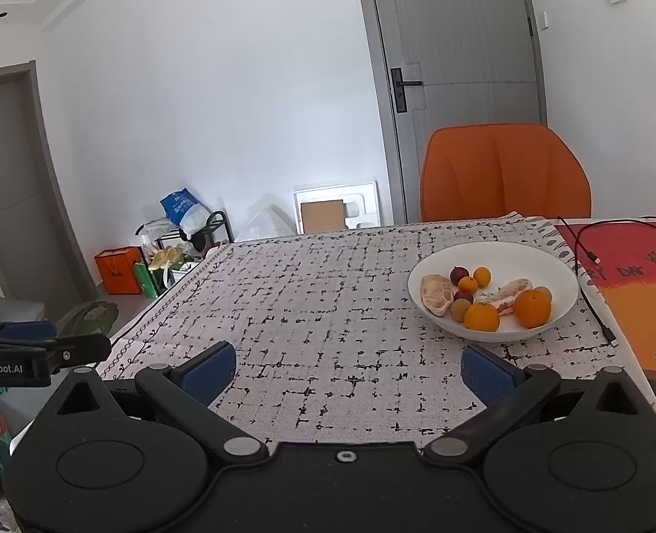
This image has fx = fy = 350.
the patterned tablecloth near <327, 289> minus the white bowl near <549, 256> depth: 9.8 centimeters.
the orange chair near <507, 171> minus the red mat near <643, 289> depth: 48.6 centimeters.
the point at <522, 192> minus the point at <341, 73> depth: -79.8 centimeters.
